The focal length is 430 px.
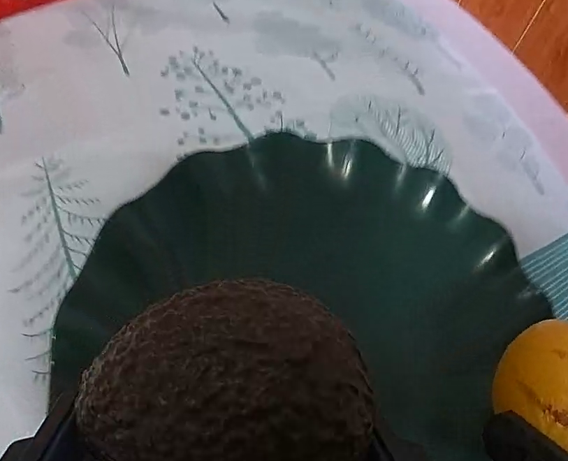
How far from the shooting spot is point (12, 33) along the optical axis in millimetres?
262

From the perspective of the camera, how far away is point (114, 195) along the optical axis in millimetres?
204

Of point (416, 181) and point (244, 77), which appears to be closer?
point (416, 181)

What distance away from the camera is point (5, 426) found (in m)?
0.134

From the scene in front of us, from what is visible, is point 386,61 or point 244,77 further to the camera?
point 386,61

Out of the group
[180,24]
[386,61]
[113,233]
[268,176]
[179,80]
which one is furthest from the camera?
[386,61]

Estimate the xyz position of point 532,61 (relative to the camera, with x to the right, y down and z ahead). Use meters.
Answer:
(1.041, -0.714, 1.463)

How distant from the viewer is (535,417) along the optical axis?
12.5cm

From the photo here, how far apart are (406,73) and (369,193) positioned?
0.162m

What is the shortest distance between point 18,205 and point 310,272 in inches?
5.89

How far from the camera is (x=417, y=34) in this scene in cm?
37.5

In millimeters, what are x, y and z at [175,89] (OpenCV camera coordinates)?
(-65, -90, 254)

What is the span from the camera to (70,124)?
0.729 feet

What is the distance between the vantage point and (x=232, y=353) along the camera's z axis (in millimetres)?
80

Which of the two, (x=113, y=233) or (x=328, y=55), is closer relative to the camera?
(x=113, y=233)

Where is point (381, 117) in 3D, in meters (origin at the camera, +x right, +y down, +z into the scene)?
(0.068, -0.078, 0.284)

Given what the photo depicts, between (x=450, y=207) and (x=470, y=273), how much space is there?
37mm

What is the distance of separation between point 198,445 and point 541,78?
1882mm

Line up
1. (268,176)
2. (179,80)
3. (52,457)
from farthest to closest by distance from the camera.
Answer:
(179,80)
(268,176)
(52,457)

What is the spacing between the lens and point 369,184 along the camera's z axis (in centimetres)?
22.1

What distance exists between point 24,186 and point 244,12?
0.227m

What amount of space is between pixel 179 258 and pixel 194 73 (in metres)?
0.146

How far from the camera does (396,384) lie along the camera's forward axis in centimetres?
17.8
